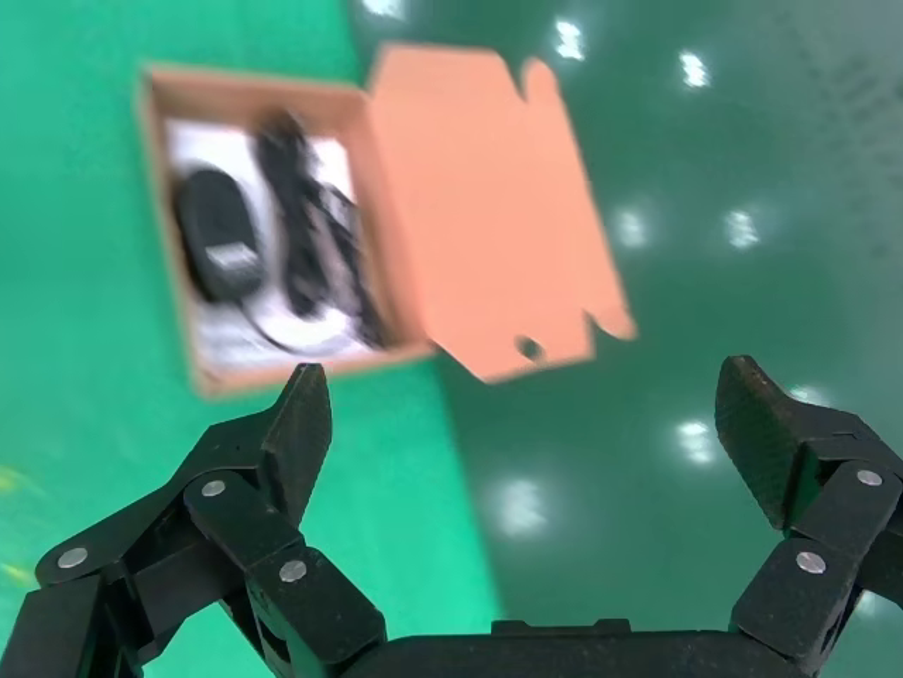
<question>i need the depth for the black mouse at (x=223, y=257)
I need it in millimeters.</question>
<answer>472 mm</answer>
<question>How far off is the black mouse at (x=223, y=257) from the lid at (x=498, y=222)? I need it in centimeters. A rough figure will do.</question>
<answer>24 cm</answer>
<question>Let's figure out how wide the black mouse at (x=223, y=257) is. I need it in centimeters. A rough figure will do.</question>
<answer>5 cm</answer>
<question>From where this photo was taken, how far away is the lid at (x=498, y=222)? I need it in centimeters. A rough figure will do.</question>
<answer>58 cm</answer>
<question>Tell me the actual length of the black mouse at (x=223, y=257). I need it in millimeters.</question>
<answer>106 mm</answer>
